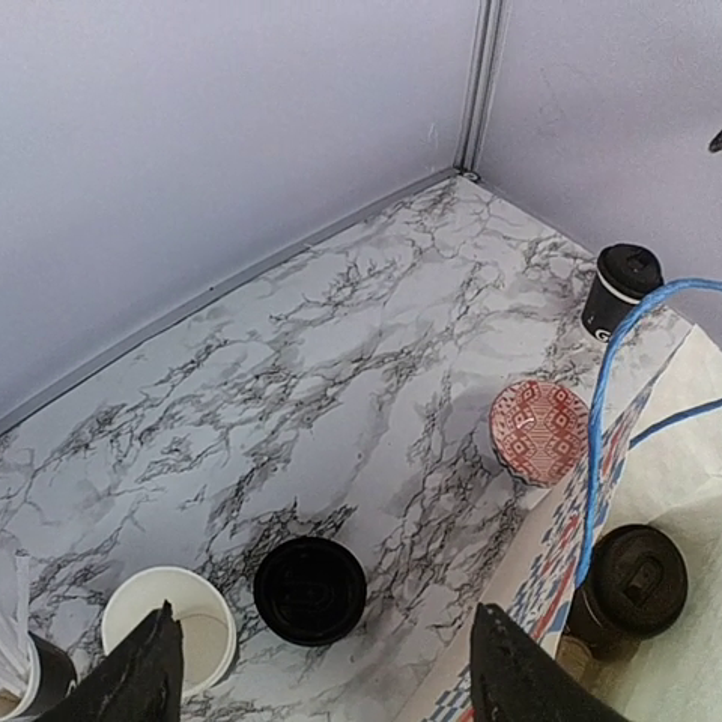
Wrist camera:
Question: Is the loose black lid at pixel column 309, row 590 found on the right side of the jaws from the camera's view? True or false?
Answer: false

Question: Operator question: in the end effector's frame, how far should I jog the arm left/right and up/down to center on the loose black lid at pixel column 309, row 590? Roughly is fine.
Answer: 1 cm to the left and 24 cm down.

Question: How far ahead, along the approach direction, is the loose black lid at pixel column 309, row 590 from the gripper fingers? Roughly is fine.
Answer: Approx. 22 cm.

